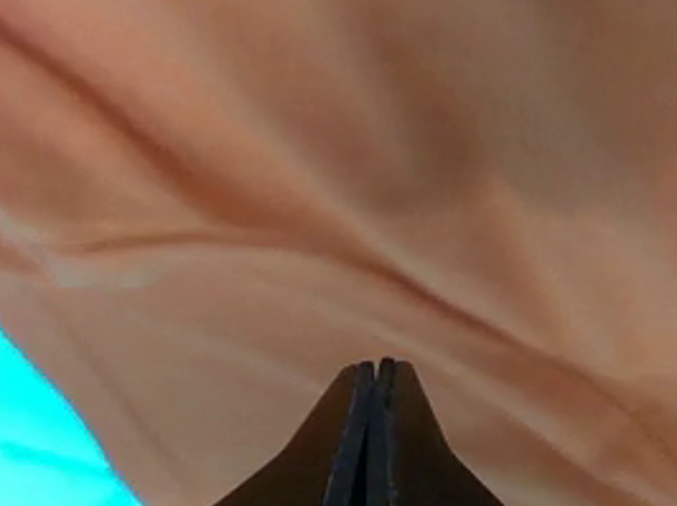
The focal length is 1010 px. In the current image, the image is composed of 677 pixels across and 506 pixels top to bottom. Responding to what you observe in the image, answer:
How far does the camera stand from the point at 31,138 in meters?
0.20

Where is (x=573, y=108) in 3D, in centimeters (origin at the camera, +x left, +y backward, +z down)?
(-3.7, -15.4, -2.3)

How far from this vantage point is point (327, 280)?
0.20 meters

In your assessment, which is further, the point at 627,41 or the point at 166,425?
the point at 166,425

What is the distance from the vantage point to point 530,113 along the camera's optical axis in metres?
0.16

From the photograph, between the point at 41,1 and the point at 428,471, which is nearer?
the point at 428,471

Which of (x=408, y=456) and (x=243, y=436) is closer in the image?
(x=408, y=456)

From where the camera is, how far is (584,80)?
0.493 ft

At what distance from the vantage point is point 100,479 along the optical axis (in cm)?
28.7

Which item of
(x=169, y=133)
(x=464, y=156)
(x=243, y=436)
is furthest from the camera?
(x=243, y=436)

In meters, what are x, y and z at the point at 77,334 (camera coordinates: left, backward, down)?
(0.061, -0.244, 0.019)

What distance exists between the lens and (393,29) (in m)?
0.16

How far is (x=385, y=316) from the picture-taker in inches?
7.86

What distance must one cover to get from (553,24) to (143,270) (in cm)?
10.4

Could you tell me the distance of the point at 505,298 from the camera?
185 mm

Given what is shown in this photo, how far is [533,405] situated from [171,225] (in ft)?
0.26

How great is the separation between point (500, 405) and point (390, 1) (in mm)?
88

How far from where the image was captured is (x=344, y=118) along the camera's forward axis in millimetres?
172

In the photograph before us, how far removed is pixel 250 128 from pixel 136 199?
3.2cm

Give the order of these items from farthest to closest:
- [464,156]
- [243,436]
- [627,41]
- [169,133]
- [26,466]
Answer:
[26,466] > [243,436] > [169,133] > [464,156] > [627,41]

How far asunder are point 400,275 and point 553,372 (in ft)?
0.12

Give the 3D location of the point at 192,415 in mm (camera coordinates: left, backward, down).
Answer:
(35, -249, 40)
